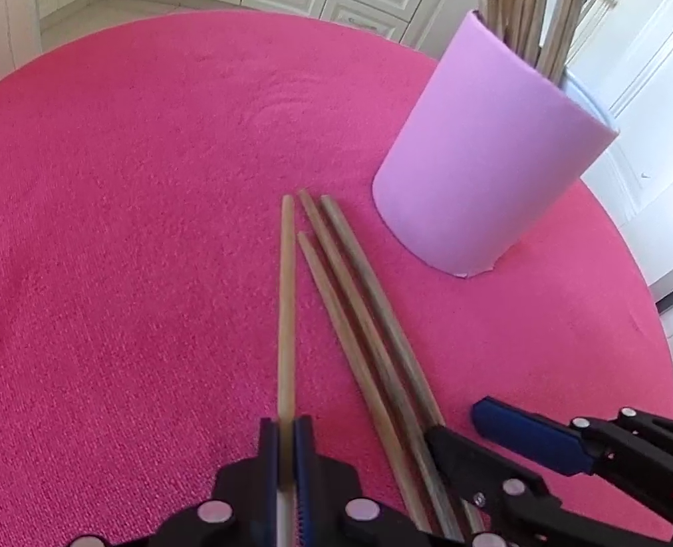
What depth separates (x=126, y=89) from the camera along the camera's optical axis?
0.20 m

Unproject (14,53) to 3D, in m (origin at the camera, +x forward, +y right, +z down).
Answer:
(0.263, -0.295, -0.232)

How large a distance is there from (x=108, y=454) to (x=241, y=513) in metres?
0.06

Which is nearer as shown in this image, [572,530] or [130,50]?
[572,530]

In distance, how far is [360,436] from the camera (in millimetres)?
140

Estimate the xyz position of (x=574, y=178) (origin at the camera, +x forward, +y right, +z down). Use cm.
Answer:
(15.3, 10.4, -4.3)

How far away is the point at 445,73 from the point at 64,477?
0.667 feet

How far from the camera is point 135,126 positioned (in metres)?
0.18

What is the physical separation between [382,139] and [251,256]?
13.0cm

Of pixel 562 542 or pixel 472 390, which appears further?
pixel 472 390

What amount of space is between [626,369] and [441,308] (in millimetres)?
172

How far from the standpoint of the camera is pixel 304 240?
177 mm

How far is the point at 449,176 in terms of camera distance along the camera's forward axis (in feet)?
0.55

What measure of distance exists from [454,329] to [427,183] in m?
0.07

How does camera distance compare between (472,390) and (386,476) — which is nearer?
(386,476)

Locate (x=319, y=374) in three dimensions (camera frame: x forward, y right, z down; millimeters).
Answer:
(147, -6, 37)

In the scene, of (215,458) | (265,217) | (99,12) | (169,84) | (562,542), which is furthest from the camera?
(99,12)

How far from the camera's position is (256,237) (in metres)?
0.17

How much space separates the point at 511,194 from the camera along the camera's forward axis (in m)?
0.16

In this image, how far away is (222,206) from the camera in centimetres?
17.3

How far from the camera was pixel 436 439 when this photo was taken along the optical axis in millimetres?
137

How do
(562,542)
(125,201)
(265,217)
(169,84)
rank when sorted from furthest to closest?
(169,84) > (265,217) > (125,201) > (562,542)

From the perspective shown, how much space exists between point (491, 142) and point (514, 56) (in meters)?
0.04
